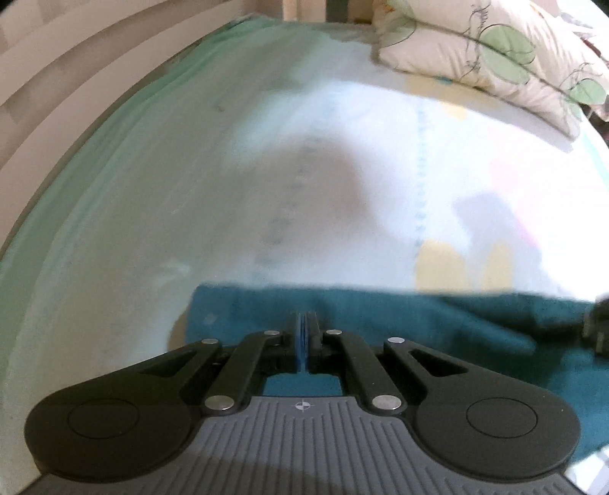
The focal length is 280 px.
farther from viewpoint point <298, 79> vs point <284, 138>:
point <298, 79>
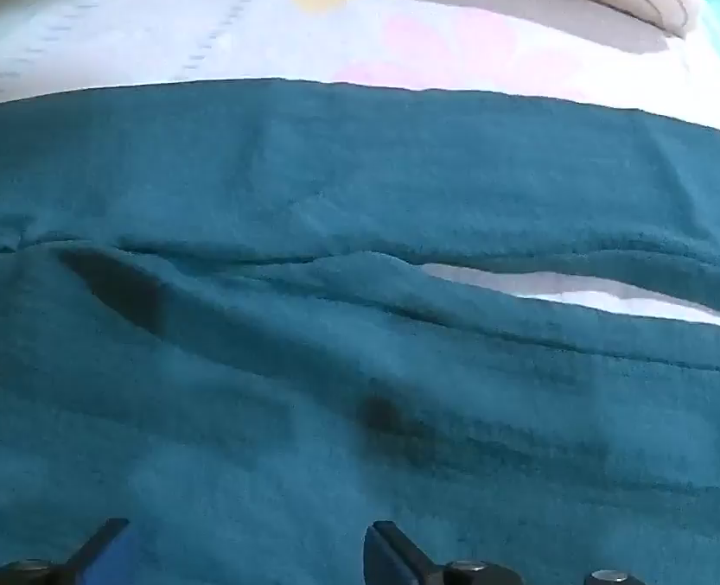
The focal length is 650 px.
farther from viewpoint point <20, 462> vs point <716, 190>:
point <716, 190>
